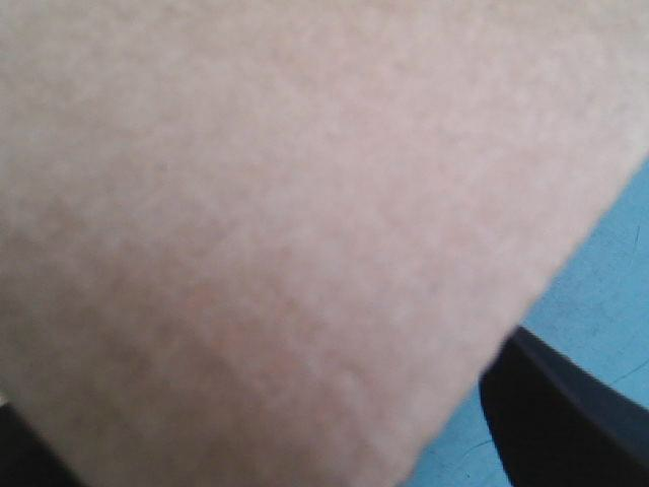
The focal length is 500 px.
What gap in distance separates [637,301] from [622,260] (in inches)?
0.77

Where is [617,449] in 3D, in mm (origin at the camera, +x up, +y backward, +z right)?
(-32, -70, 41)

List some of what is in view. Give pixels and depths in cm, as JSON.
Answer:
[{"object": "board", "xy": [593, 294], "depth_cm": 23.3}]

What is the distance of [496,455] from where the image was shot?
0.742 feet

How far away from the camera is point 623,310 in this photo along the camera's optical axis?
9.08 inches

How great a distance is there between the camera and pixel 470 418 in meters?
0.230

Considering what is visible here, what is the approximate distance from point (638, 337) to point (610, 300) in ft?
0.063

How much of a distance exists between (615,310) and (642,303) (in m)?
0.013

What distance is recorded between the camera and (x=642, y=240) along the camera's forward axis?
0.235m

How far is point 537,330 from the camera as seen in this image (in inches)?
9.17

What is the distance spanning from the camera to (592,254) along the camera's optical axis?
236mm

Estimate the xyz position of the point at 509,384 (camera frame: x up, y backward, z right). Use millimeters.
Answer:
(-34, -106, 39)

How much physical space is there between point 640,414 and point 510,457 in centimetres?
3.5

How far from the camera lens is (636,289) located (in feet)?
0.760

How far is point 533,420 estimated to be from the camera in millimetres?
96
